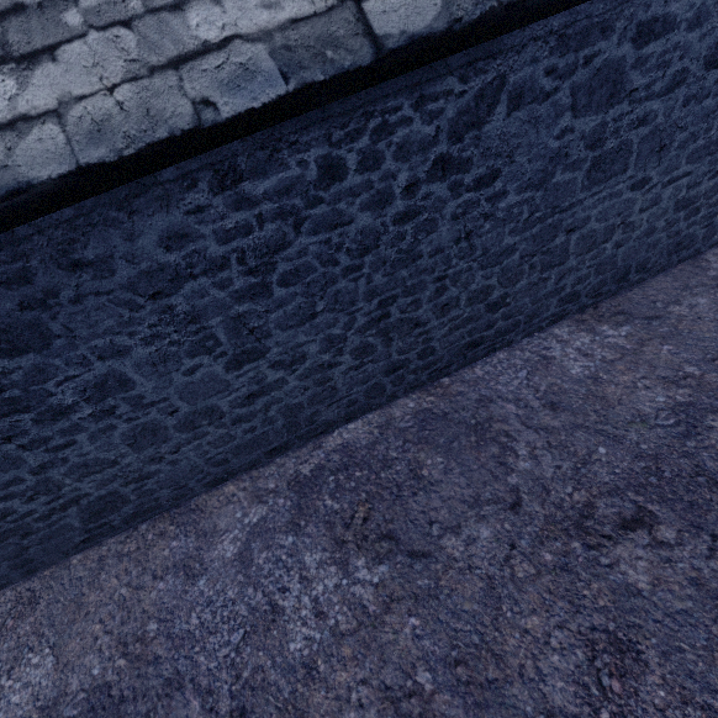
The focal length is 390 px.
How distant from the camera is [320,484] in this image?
3.66m

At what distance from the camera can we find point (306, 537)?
334 cm

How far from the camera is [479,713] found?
230 cm

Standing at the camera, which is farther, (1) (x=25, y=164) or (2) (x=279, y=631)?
(2) (x=279, y=631)

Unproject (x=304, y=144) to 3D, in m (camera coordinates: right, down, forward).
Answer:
(-0.34, -1.32, 2.43)

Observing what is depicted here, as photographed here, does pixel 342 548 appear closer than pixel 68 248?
No

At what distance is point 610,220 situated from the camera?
145 inches

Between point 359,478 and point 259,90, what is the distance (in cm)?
297

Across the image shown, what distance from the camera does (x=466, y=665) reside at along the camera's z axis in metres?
2.47

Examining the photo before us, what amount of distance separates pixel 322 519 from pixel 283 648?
923 mm

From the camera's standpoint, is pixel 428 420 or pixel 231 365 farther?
pixel 428 420

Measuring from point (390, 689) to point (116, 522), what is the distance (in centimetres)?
286

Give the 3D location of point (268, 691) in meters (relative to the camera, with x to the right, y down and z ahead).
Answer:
(-0.61, 2.22, 2.65)

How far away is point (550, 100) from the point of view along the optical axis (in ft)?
9.22

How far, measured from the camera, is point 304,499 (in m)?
3.60

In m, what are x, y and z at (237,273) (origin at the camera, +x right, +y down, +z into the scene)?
(-0.85, -0.60, 2.76)

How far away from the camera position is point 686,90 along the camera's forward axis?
315 cm

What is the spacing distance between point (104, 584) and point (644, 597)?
422 centimetres

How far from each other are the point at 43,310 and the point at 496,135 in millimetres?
3247

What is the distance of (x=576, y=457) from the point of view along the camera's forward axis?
3209 mm

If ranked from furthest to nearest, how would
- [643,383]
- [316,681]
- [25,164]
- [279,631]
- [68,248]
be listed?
[643,383]
[279,631]
[316,681]
[68,248]
[25,164]

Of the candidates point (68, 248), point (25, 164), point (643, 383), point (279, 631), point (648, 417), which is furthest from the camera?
point (643, 383)

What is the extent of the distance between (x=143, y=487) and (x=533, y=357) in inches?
157
